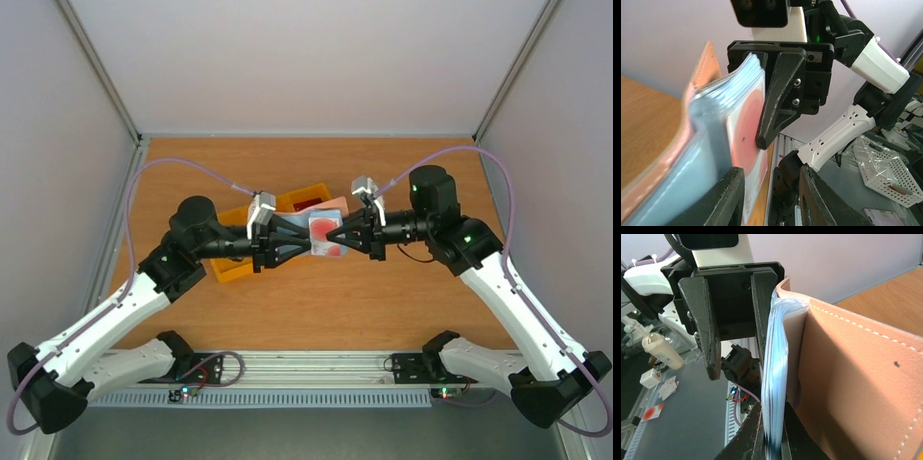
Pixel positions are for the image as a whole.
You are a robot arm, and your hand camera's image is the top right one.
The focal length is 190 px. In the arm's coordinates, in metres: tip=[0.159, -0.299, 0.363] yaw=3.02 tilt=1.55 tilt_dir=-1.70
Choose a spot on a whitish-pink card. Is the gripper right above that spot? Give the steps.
Whitish-pink card: at (746, 127)
Going straight down, the gripper lands at: (745, 222)
Error right in the image ≈ -0.021 m
Error up in the image ≈ 0.014 m
Image right, in the arm's axes = (cos(yaw), sin(yaw)) = (cos(3.02), sin(3.02)) = (-0.993, 0.121)
Image up, in the arm's axes = (-sin(yaw), cos(yaw)) = (-0.121, -0.993)
Move = error right × image right + error up × image up = -0.021 × (-0.993, 0.121) + 0.014 × (-0.121, -0.993) = (0.019, -0.016) m
New position = tip + move = (0.159, -0.299) + (0.019, -0.016) = (0.178, -0.315) m
Length of the move = √(0.019² + (-0.016)²) = 0.025 m
Lined up (within 0.02 m)? 0.025 ≥ 0.02, so no
